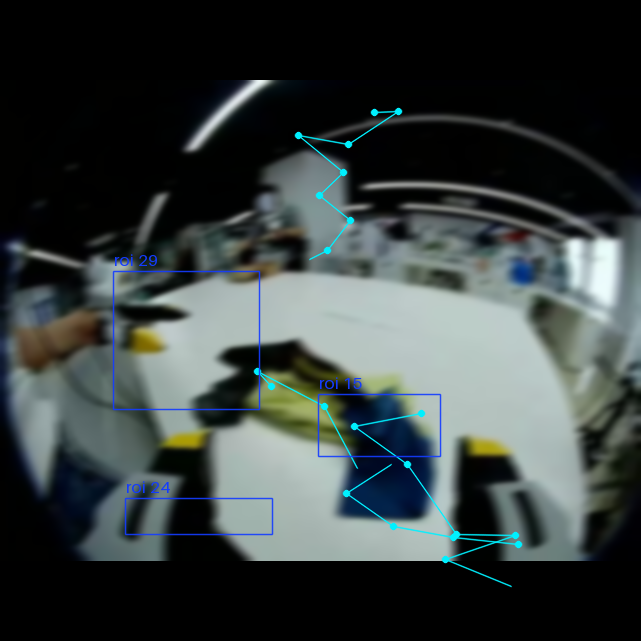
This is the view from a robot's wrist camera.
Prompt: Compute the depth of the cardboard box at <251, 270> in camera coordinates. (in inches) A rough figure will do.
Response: 53

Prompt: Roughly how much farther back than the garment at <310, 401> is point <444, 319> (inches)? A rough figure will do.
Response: 13

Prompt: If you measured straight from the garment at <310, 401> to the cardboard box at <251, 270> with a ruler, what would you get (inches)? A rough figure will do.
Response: 50

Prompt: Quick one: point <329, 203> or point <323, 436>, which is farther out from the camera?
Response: point <329, 203>

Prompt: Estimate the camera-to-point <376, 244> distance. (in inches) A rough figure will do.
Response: 94

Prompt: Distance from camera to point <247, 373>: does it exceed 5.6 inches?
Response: yes

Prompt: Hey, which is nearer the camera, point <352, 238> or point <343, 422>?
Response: point <343, 422>

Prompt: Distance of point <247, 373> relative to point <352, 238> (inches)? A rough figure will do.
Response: 106

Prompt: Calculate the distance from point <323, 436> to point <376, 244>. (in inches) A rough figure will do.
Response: 99

